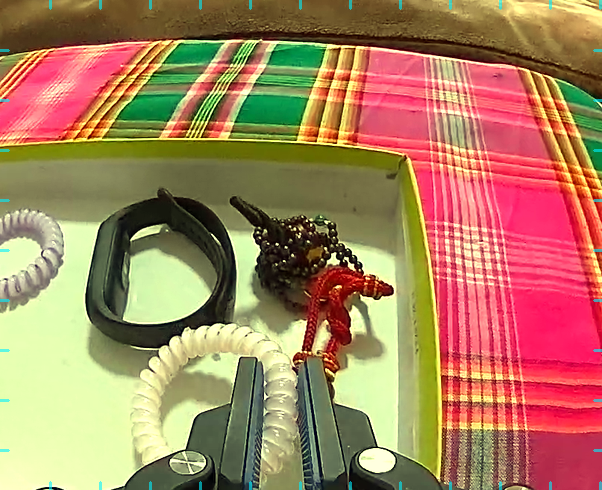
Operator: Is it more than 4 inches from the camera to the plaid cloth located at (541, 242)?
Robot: Yes.
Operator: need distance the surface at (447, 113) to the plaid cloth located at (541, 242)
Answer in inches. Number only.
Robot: 4.0
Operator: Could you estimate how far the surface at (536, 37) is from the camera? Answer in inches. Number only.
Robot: 21.6
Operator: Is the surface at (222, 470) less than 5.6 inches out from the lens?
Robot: Yes.
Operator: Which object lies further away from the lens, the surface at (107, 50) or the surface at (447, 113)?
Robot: surface at (107, 50)
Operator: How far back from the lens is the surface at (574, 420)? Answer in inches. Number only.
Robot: 5.2
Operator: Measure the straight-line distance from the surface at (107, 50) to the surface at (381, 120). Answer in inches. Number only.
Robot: 9.2
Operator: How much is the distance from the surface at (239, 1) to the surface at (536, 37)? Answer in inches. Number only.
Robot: 16.8
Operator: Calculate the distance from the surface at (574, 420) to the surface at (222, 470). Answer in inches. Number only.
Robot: 5.0
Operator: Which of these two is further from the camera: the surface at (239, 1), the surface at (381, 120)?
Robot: surface at (239, 1)
